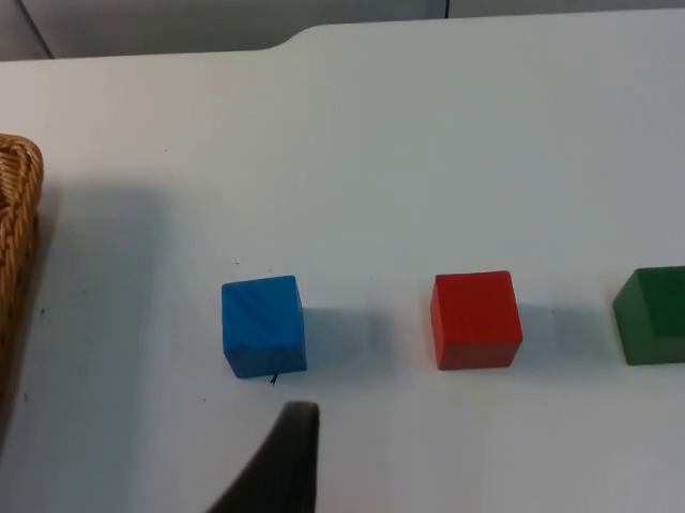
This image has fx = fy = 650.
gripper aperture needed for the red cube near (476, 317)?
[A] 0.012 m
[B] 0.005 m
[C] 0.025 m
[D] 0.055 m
[D] 0.055 m

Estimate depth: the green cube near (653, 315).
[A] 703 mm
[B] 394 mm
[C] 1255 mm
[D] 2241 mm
[B] 394 mm

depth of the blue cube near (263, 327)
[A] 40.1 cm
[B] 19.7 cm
[A] 40.1 cm

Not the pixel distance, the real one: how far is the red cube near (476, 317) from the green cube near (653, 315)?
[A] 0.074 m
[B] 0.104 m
[B] 0.104 m

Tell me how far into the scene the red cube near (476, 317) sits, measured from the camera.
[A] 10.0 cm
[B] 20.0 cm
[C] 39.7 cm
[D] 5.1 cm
[C] 39.7 cm

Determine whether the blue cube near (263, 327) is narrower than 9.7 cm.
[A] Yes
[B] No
[A] Yes

